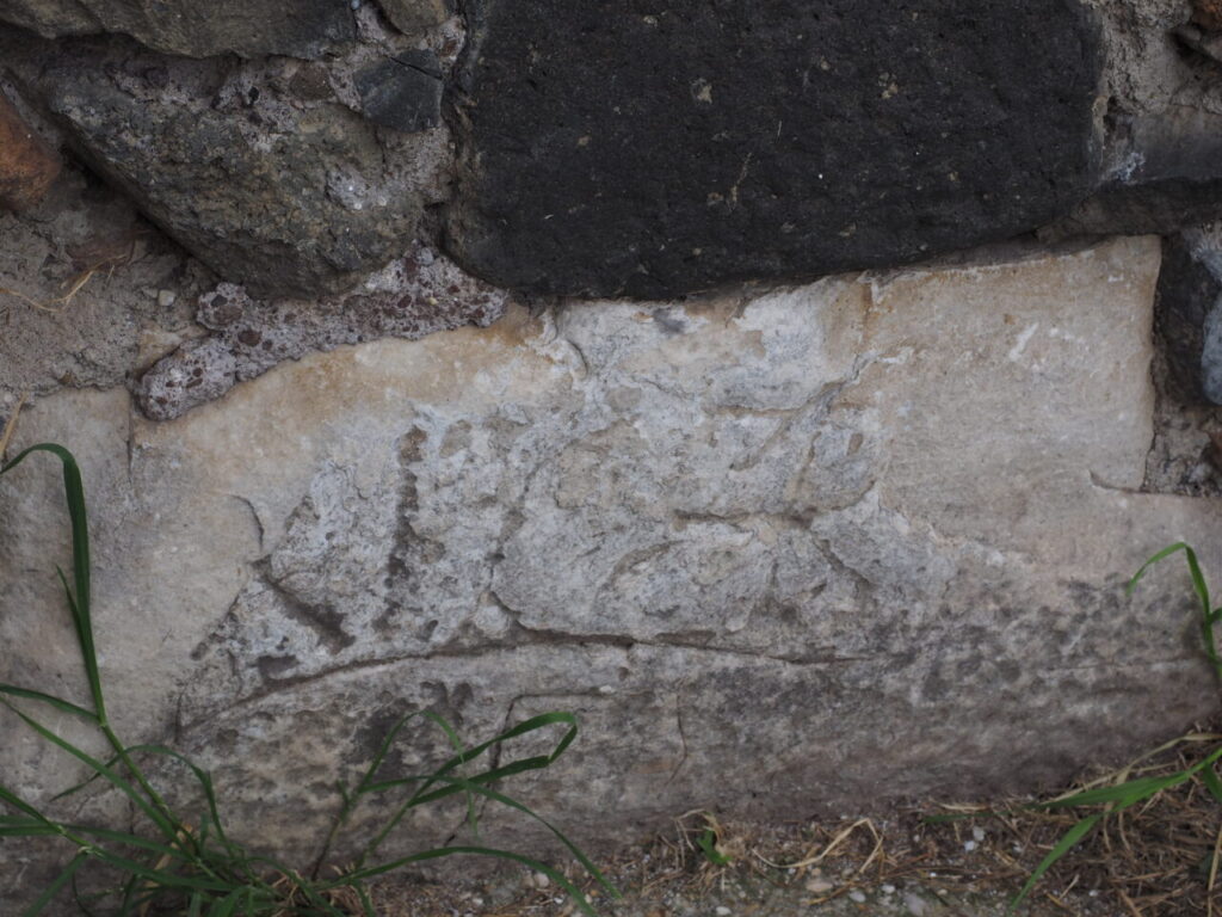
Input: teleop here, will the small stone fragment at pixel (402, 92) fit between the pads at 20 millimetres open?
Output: no
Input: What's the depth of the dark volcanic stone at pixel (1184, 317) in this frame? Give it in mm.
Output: approx. 1217 millimetres
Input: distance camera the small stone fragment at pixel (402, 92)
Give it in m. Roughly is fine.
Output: approx. 1.01 metres
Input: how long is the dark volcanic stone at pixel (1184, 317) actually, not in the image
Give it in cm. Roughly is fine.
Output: approx. 10 centimetres
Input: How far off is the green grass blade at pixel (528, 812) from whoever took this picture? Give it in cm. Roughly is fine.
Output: approx. 114 centimetres
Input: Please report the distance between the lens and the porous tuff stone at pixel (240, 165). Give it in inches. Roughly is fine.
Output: approx. 40 inches
